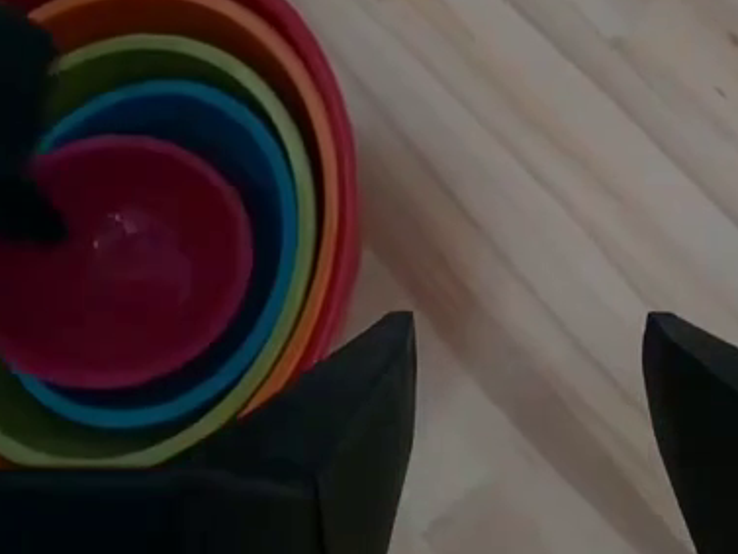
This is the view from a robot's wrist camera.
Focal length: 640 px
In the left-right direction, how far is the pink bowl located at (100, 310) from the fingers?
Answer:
left 7.3 inches
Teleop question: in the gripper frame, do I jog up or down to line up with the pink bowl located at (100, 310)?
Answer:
down
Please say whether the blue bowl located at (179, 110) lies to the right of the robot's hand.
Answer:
no
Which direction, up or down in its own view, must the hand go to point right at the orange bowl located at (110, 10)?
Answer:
up
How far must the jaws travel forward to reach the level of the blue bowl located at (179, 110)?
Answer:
7.9 inches
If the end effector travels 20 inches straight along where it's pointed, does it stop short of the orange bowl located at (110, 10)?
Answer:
no
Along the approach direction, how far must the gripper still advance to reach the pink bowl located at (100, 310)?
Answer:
6.7 inches
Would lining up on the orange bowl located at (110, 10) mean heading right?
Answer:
no
